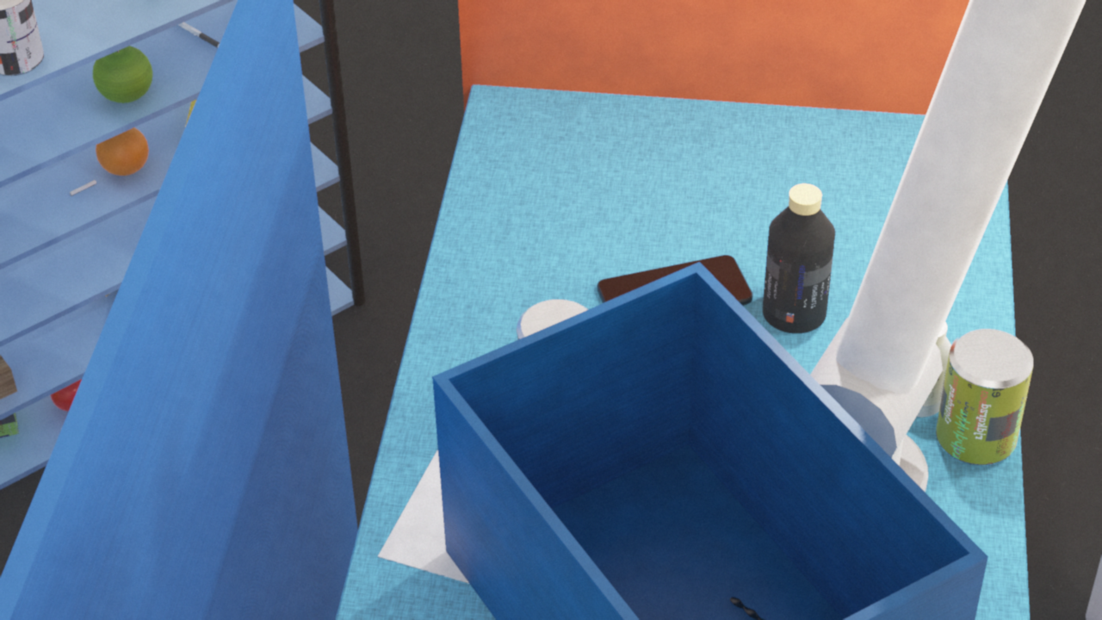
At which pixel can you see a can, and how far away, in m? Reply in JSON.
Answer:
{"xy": [983, 396], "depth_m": 1.798}

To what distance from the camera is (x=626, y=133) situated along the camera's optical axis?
2220 mm

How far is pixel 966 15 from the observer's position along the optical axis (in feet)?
4.746

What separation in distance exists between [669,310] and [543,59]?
23.14 inches

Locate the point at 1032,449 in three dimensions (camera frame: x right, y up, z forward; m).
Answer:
(0.718, -0.207, 3.039)

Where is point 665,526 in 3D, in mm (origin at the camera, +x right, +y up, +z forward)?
(102, -192, 1811)

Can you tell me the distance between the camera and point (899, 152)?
7.185 feet

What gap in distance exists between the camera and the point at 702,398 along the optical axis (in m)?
1.817

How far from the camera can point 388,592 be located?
5.798ft

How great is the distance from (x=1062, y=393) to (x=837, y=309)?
122.1 cm

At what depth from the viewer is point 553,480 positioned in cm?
180.4

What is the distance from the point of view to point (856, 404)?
1693 mm

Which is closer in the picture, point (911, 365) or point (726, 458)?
point (911, 365)

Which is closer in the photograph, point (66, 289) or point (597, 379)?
point (597, 379)

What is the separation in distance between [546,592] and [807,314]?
503mm

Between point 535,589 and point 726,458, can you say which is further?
point 726,458

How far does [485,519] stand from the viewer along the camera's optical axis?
5.462ft

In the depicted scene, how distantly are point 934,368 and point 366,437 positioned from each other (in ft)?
4.810
